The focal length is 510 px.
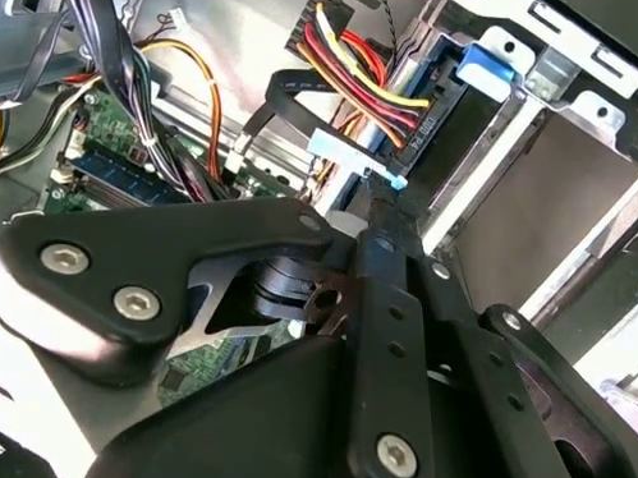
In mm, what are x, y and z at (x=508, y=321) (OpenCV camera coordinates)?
(45, 19, 117)

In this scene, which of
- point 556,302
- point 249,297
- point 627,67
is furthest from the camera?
point 556,302

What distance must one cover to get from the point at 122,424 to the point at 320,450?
27 millimetres

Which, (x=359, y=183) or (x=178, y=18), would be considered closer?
(x=359, y=183)

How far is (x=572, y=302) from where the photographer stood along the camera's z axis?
163mm

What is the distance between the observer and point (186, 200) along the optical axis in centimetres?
33.2

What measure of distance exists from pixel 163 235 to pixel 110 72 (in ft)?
0.55

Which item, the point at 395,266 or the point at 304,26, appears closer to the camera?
the point at 395,266

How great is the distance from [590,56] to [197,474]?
5.56 inches

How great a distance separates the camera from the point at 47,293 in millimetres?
70

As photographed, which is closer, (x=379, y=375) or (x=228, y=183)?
(x=379, y=375)

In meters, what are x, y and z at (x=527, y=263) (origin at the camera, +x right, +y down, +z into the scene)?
(0.097, 0.012, 0.231)

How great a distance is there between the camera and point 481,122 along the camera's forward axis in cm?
16.2

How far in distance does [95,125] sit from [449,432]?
30.9cm

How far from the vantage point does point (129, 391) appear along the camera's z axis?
7.3 centimetres

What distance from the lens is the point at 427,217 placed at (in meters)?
0.18

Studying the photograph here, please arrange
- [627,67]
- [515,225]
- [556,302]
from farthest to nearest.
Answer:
1. [515,225]
2. [556,302]
3. [627,67]

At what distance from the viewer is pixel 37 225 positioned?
0.260 feet

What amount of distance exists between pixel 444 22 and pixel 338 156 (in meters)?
0.06

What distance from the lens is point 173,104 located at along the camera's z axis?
1.057 ft

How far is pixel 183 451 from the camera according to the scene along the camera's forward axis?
0.06m

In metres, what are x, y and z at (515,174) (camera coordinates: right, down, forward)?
(0.117, -0.038, 0.295)

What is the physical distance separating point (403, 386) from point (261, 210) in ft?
0.17
